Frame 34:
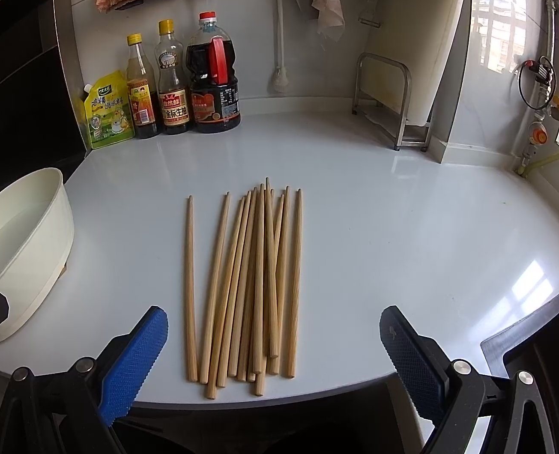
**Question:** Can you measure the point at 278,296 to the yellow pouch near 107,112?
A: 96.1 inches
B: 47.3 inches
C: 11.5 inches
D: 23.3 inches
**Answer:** D

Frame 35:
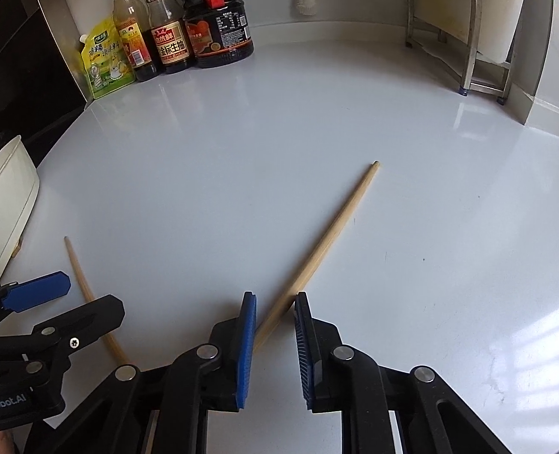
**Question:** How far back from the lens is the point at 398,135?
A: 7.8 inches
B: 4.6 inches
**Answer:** A

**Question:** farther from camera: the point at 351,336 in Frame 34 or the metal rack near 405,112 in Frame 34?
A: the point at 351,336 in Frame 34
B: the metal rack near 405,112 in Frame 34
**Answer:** B

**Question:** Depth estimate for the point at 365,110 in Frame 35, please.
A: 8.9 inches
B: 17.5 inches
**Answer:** A

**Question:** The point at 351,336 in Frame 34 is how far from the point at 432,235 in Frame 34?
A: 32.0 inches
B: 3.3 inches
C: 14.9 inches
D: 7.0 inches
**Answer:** D

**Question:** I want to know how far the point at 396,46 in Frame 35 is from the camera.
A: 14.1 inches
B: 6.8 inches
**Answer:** A

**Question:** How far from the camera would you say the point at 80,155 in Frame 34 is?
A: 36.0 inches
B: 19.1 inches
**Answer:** B

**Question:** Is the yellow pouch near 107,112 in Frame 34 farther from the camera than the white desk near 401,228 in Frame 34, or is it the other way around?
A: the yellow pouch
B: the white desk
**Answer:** A

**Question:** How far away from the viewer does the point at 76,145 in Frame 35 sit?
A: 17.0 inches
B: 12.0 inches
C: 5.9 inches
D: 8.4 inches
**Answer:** B

